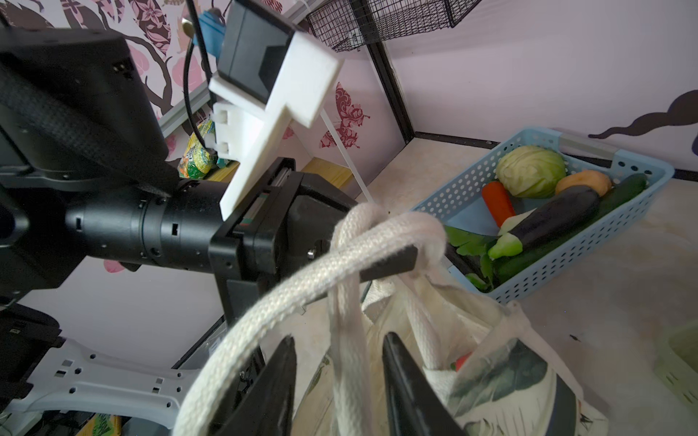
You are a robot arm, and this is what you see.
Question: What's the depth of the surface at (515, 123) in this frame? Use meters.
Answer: 0.552 m.

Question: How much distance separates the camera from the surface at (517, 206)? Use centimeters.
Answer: 46.2 cm.

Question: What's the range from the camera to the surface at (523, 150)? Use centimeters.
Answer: 42.5 cm.

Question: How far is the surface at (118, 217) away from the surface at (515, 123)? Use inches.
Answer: 27.3 in.

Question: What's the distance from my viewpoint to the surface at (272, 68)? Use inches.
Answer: 3.8 in.

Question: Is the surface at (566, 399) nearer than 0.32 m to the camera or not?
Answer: Yep.

